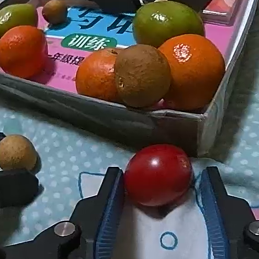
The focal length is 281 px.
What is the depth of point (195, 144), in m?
0.126
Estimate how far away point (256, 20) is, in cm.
21.5
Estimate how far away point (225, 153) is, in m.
0.133
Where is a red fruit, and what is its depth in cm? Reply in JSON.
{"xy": [158, 175], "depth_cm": 10.7}
